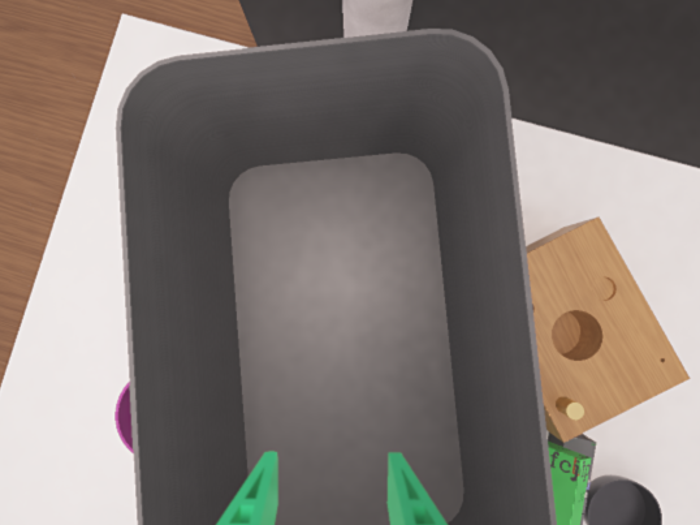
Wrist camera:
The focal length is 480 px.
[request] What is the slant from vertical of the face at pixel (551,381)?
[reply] 90 deg
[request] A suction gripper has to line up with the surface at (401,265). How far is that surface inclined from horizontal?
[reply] 0 deg
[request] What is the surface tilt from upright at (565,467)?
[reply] 44 deg
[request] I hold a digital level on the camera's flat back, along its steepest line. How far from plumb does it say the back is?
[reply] 87 deg
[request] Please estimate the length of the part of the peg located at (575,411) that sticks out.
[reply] 1 inch
